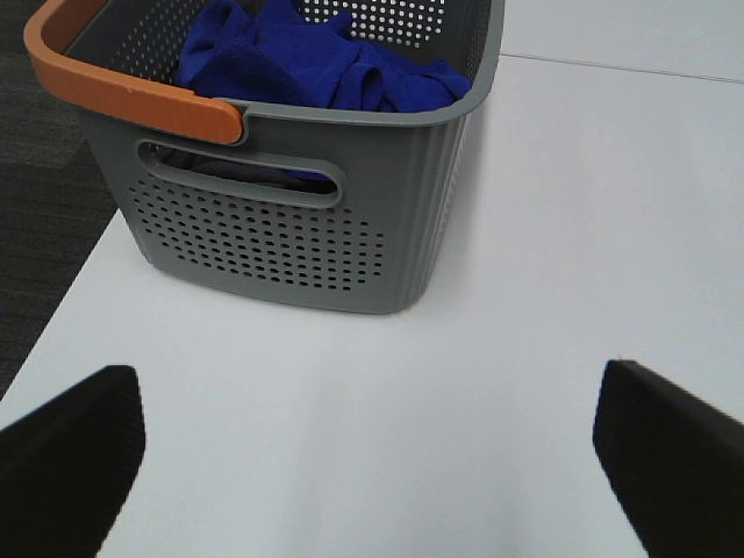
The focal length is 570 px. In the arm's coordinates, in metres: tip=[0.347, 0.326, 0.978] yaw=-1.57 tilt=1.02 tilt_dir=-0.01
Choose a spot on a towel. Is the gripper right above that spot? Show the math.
Towel: pixel (313, 64)
Where the gripper would land: below the image
Error right in the image ~ -0.039 m
Error up in the image ~ 0.369 m
Image right, in the arm's axes = (cos(yaw), sin(yaw)) = (cos(-1.57), sin(-1.57)) = (0.001, -1.000)
Image up, in the arm's axes = (-sin(yaw), cos(yaw)) = (1.000, 0.001)
Move = error right * image right + error up * image up = -0.039 * (0.001, -1.000) + 0.369 * (1.000, 0.001) = (0.369, 0.039) m
Target = tip + move = (0.347, 0.326) + (0.369, 0.039) = (0.716, 0.365) m
Distance to move = sqrt(0.369**2 + 0.039**2) = 0.371 m
Lined up (within 0.02 m)? 0.371 >= 0.02, so no
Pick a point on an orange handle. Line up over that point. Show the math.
Orange handle: pixel (129, 99)
Where the gripper would land: below the image
Error right in the image ~ -0.118 m
Error up in the image ~ 0.191 m
Image right, in the arm's axes = (cos(yaw), sin(yaw)) = (cos(-1.57), sin(-1.57)) = (0.001, -1.000)
Image up, in the arm's axes = (-sin(yaw), cos(yaw)) = (1.000, 0.001)
Move = error right * image right + error up * image up = -0.118 * (0.001, -1.000) + 0.191 * (1.000, 0.001) = (0.191, 0.118) m
Target = tip + move = (0.347, 0.326) + (0.191, 0.118) = (0.538, 0.444) m
Distance to move = sqrt(0.191**2 + 0.118**2) = 0.225 m
Lined up to begin with (within 0.02 m)? 0.225 >= 0.02, so no
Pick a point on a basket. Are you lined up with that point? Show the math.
Basket: pixel (290, 243)
Where the gripper would land: below the image
Error right in the image ~ -0.043 m
Error up in the image ~ 0.183 m
Image right, in the arm's axes = (cos(yaw), sin(yaw)) = (cos(-1.57), sin(-1.57)) = (0.001, -1.000)
Image up, in the arm's axes = (-sin(yaw), cos(yaw)) = (1.000, 0.001)
Move = error right * image right + error up * image up = -0.043 * (0.001, -1.000) + 0.183 * (1.000, 0.001) = (0.183, 0.043) m
Target = tip + move = (0.347, 0.326) + (0.183, 0.043) = (0.530, 0.369) m
Distance to move = sqrt(0.183**2 + 0.043**2) = 0.188 m
Lined up (within 0.02 m)? 0.188 >= 0.02, so no
